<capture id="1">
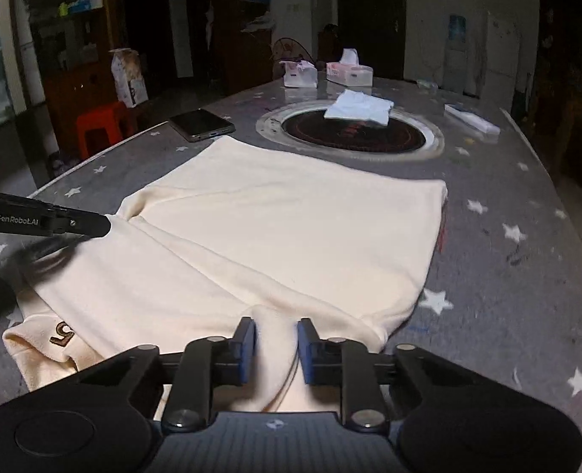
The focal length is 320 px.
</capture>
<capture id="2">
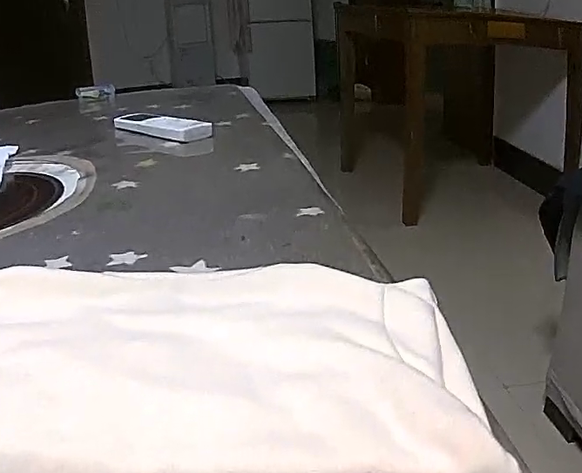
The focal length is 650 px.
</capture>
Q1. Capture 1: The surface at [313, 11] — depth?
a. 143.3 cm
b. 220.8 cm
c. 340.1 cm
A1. c.

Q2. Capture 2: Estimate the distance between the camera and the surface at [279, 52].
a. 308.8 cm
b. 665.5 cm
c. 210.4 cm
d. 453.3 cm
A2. d.

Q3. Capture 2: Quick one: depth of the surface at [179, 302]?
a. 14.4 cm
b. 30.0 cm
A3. b.

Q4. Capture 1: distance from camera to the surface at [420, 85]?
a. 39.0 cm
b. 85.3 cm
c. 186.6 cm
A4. b.

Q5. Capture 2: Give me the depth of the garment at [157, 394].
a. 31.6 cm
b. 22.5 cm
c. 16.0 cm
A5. b.

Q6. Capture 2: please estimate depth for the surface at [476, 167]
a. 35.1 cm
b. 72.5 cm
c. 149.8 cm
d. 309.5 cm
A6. d.

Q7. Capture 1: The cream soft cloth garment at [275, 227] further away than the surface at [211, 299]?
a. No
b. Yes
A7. b.

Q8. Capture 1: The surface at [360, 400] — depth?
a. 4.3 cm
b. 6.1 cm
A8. b.

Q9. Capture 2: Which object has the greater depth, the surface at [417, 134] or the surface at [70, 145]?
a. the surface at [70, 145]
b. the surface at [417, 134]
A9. b.

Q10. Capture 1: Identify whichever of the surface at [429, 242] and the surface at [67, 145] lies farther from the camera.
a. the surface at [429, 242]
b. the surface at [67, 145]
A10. b.

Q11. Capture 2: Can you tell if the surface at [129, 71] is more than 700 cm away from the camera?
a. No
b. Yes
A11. a.

